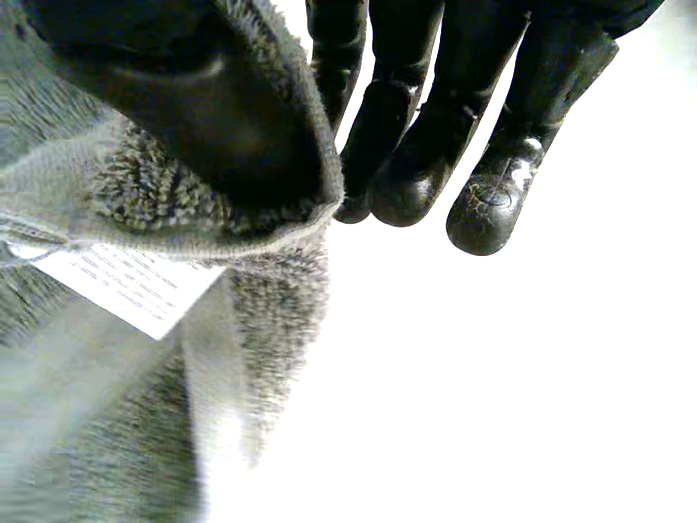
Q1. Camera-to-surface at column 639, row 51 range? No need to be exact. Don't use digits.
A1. seven hundred sixty-five millimetres

